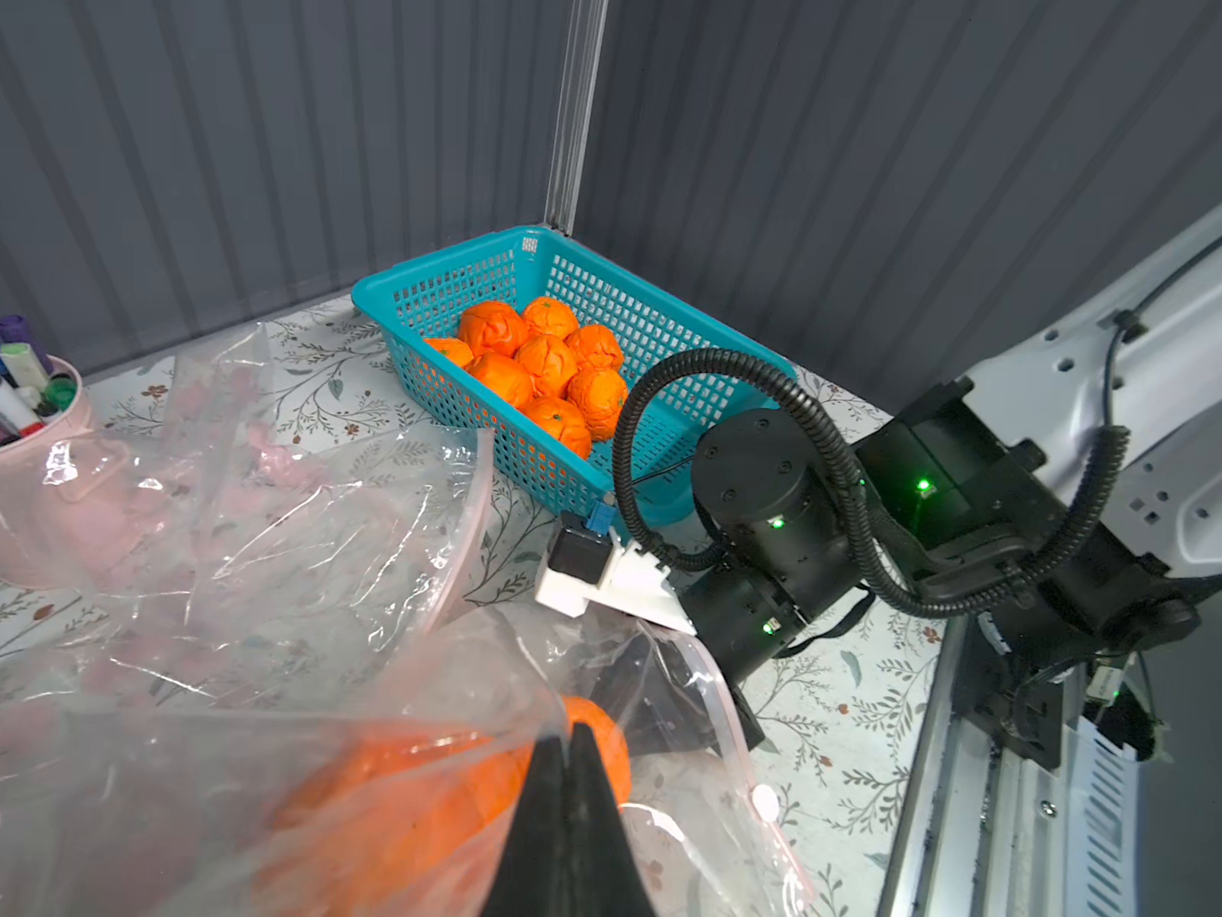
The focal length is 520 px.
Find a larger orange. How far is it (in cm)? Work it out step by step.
Position in the image: (544, 354)
Edge pixels: (534, 337), (564, 390)
Span in pixels = sqrt((564 - 534)^2 + (390 - 337)^2) = 61 px
True span ≈ 5.8 cm
Distance = focal length * true span / span in pixels = 520 * 5.8 / 61 = 49.4 cm
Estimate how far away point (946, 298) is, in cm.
61.4
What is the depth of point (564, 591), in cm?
27.7
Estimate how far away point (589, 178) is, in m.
0.865
